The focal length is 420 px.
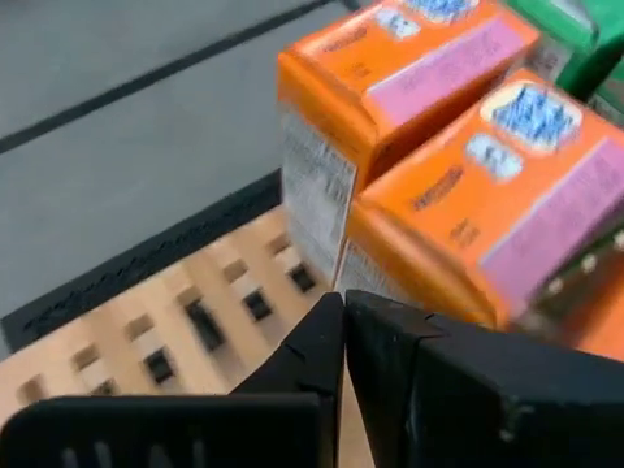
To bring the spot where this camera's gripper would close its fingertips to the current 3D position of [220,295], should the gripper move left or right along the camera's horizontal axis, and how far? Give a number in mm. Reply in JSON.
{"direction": "left", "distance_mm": 55}

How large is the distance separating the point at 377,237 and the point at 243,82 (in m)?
1.740

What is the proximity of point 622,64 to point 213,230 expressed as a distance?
659mm

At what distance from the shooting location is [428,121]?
118mm

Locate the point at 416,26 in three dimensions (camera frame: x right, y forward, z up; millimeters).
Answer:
(32, 128, 63)

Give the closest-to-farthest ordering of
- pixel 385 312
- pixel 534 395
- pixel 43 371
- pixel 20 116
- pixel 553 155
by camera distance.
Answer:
1. pixel 534 395
2. pixel 385 312
3. pixel 553 155
4. pixel 43 371
5. pixel 20 116

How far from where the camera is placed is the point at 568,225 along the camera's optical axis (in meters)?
0.099

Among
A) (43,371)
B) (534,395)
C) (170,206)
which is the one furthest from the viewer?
(170,206)

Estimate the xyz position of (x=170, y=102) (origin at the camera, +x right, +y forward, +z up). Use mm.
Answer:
(-554, 1638, 517)

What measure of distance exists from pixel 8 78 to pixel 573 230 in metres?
2.129

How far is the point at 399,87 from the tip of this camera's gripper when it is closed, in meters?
0.063

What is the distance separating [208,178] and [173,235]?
790 millimetres

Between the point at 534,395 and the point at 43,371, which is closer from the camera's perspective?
the point at 534,395

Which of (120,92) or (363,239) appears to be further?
(120,92)

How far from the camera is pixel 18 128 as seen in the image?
61.01 inches

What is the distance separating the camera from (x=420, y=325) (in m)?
0.073

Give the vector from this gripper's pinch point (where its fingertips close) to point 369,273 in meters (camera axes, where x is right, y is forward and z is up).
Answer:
(0.008, 0.008, 0.009)

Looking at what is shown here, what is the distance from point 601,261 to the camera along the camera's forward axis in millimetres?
104

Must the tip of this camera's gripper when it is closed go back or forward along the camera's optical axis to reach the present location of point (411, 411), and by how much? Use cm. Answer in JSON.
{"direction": "back", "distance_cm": 5.1}

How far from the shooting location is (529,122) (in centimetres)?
11.1

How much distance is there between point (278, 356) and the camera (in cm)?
6.9

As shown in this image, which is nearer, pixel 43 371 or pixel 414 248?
pixel 414 248

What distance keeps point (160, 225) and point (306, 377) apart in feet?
4.634

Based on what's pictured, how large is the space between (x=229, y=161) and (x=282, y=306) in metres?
1.363

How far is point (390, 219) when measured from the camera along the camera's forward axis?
0.099m

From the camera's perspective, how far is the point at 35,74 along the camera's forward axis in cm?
168.5

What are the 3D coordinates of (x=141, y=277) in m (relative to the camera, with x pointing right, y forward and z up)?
(-0.280, 0.680, -0.071)
